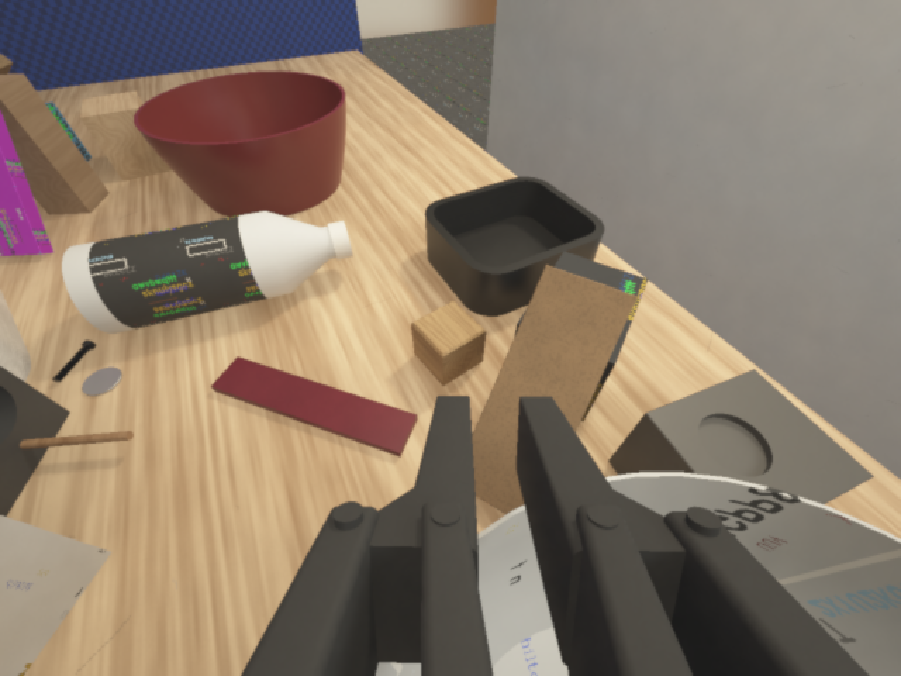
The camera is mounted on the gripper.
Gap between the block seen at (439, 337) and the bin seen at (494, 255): 2.8 centimetres
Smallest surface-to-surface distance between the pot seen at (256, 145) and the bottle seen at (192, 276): 6.4 centimetres
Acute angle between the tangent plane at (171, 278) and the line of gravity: 31°
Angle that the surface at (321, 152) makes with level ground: 76°
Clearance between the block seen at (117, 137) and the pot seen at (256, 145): 4.1 centimetres
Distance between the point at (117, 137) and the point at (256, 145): 23.0 centimetres
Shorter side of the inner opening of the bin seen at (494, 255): 9.8 centimetres
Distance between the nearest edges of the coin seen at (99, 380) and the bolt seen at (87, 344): 1.5 centimetres
